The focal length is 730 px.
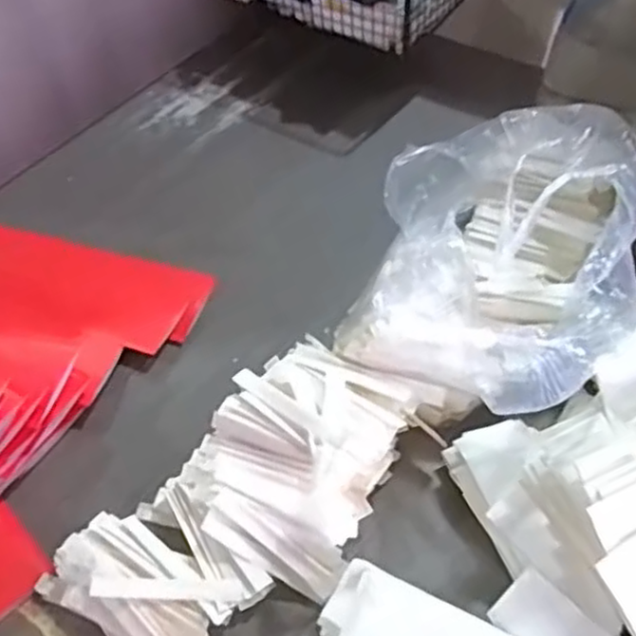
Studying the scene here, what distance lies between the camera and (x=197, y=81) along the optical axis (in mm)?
839

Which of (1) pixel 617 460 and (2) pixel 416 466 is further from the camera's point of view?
(2) pixel 416 466

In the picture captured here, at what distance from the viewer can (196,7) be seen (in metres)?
0.849

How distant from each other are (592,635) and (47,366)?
0.394 metres

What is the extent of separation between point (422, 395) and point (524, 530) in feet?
0.344

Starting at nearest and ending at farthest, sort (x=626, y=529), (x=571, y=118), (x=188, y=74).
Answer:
(x=626, y=529) < (x=571, y=118) < (x=188, y=74)

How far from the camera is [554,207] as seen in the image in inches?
24.62

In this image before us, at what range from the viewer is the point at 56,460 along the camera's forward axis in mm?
527

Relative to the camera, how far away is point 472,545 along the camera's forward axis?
19.00 inches

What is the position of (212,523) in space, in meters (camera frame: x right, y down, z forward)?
(-0.068, 0.132, 0.462)

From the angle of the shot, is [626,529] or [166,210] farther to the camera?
[166,210]

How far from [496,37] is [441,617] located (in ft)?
2.207

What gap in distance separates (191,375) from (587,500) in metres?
0.293

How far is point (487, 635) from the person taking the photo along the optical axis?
0.427m

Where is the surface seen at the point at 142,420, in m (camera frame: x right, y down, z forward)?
(-0.134, 0.079, 0.543)

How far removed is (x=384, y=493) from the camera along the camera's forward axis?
517mm

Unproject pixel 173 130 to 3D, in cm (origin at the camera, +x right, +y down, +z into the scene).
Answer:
(-15.8, -20.4, 78.2)

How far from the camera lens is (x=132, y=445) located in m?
0.535

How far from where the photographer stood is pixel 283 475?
47.9 centimetres

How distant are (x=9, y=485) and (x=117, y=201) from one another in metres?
0.312

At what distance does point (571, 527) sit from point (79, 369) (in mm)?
351

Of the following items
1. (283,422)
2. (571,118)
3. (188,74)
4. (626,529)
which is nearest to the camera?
(626,529)
